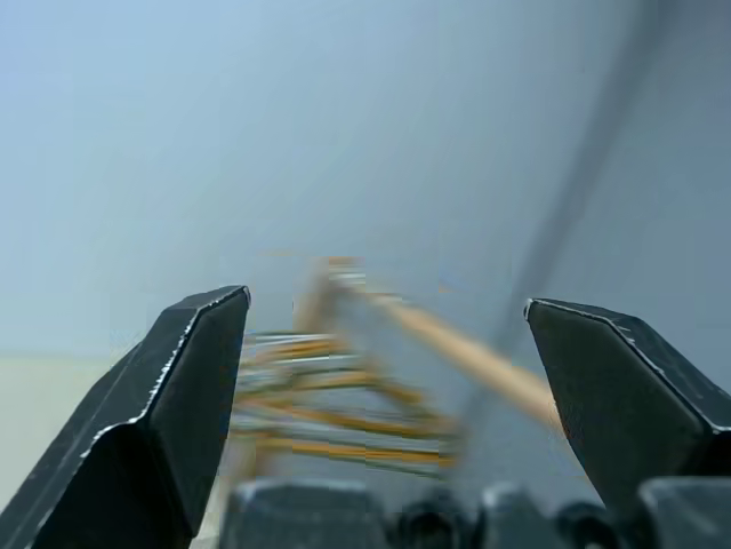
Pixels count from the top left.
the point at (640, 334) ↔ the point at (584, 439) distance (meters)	0.022
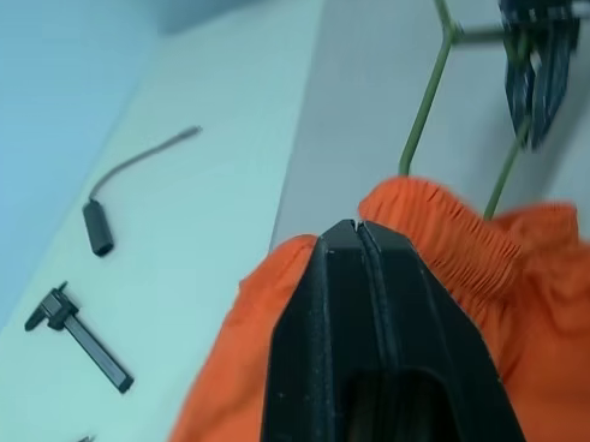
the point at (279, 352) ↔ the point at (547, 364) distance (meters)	0.276
